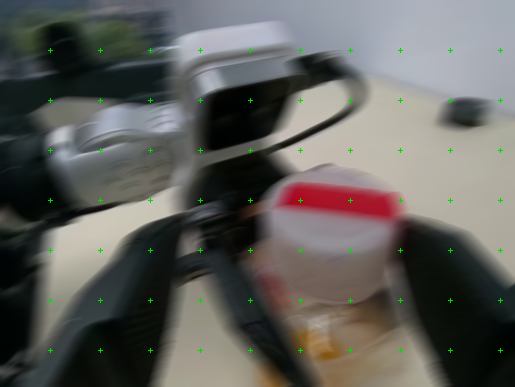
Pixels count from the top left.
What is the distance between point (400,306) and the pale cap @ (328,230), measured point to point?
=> Looks like 3.3 centimeters.
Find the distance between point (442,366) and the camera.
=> It's about 7.1 centimeters away.
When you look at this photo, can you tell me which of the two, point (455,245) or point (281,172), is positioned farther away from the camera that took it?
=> Point (281,172) lies farther out.
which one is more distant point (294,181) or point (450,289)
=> Point (294,181) is further away.
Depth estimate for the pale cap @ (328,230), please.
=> I'd say 8.5 centimeters.
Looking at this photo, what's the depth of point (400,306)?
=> Close to 9.2 centimeters.
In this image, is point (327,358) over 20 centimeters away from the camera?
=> no
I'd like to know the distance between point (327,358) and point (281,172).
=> Just about 8.9 centimeters.
